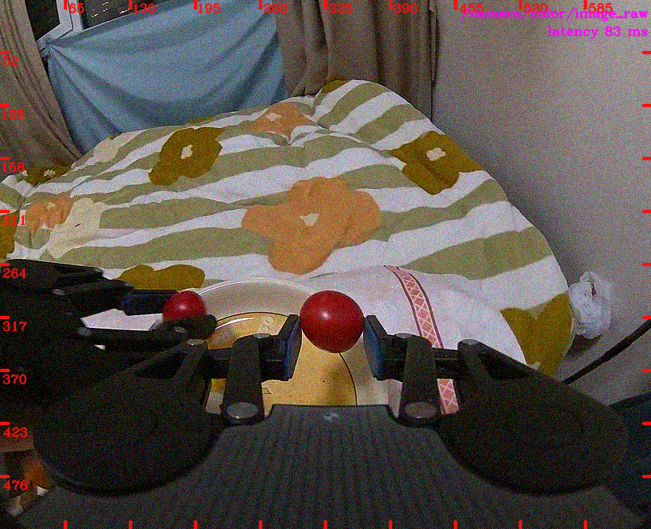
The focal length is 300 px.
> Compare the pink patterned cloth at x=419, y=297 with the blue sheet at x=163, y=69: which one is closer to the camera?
The pink patterned cloth
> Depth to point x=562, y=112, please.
53.4 cm
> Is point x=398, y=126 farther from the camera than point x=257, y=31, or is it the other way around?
Point x=257, y=31
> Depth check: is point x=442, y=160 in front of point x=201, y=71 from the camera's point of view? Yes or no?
Yes
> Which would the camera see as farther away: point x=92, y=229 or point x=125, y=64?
Point x=125, y=64
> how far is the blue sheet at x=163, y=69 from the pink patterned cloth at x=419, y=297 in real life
140.5 cm
